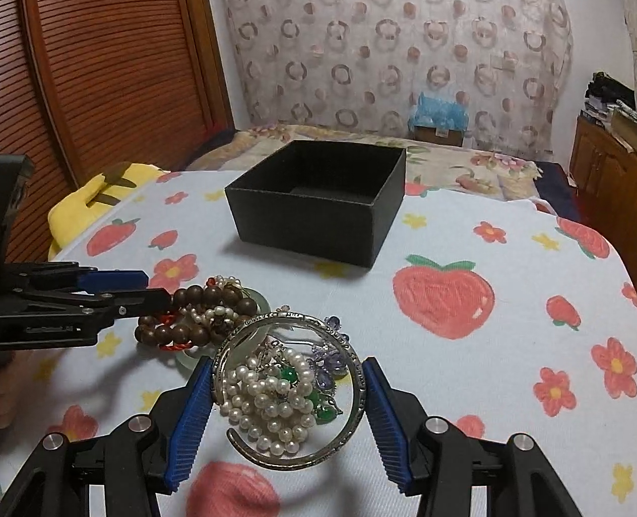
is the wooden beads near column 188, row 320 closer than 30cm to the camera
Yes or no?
yes
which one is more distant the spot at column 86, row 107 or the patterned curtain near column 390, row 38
The patterned curtain near column 390, row 38.
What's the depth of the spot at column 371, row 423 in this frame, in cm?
Its depth is about 9.6cm.
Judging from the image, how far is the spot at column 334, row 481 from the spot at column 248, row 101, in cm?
Around 249.3cm, point to point.
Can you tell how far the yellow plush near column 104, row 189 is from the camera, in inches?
The yellow plush near column 104, row 189 sits about 24.7in away.
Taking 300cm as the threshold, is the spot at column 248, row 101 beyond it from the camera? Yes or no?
no
